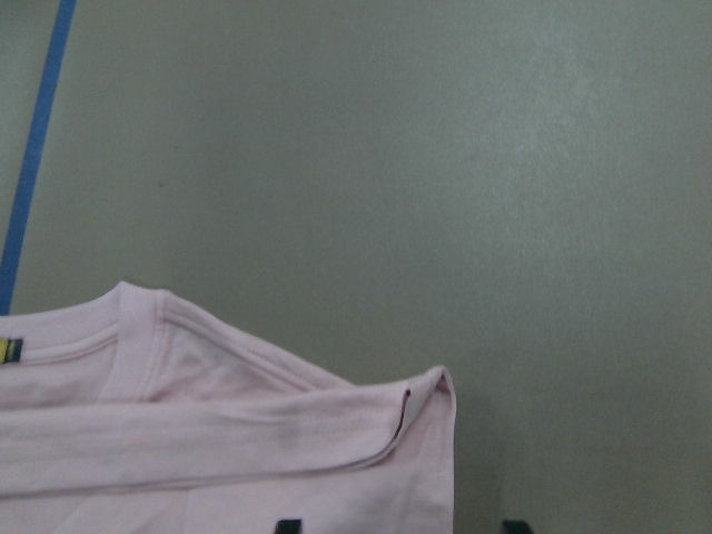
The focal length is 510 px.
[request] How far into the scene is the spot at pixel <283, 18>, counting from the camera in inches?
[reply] The depth is 10.7 inches.
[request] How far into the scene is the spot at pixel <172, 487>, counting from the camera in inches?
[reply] The depth is 8.6 inches.
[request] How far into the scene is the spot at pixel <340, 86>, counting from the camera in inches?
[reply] The depth is 10.1 inches.
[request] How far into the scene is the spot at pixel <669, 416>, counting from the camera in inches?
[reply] The depth is 8.0 inches.
